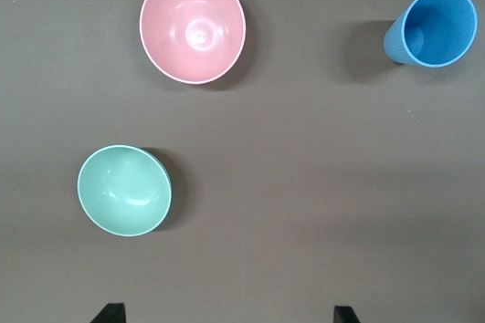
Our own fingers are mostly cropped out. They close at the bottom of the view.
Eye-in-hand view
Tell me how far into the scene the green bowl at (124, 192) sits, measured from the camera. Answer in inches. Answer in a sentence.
Its depth is about 21.4 inches.
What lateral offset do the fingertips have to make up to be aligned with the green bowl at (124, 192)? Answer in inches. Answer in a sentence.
I'd say 7.4 inches to the left.
